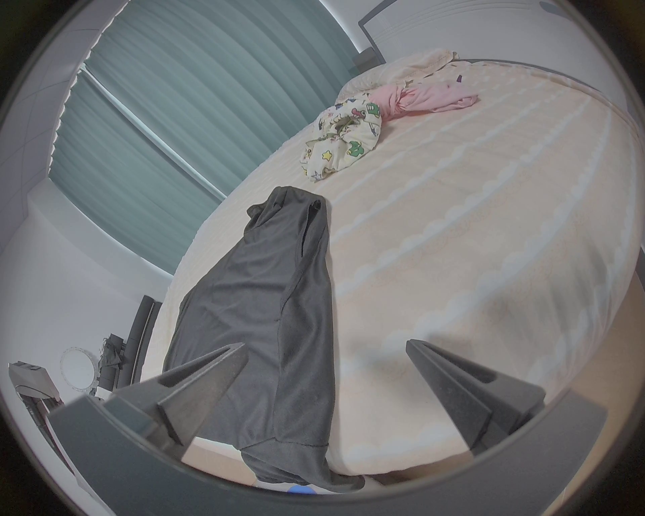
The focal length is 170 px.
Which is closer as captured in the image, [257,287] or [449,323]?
[449,323]

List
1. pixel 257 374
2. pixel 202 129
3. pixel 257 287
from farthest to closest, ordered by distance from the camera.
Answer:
1. pixel 202 129
2. pixel 257 287
3. pixel 257 374

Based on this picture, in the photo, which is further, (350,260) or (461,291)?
(350,260)

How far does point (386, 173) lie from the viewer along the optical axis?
0.246 metres

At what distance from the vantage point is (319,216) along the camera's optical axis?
0.269 metres

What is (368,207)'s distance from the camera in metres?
0.229

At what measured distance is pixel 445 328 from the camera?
10.9cm

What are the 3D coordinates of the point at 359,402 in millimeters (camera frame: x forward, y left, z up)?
(114, -30, -116)

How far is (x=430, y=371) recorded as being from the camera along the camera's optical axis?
6.4 cm

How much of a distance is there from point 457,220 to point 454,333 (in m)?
0.108

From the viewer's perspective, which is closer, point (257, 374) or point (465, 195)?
point (465, 195)

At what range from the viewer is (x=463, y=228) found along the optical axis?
0.137 metres

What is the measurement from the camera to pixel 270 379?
0.164 m

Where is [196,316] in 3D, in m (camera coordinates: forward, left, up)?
(0.370, 0.319, -0.148)

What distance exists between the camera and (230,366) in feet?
0.225

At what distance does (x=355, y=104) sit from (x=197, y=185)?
5.884ft

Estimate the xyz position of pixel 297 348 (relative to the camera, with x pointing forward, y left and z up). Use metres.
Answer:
(0.165, 0.025, -0.092)

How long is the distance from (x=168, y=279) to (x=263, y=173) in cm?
236.3

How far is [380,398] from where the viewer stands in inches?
4.25

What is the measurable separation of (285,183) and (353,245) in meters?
0.384

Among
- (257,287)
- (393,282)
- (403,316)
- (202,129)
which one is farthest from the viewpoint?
(202,129)

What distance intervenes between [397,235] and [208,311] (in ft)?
1.304

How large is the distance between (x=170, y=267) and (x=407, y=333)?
296.7cm
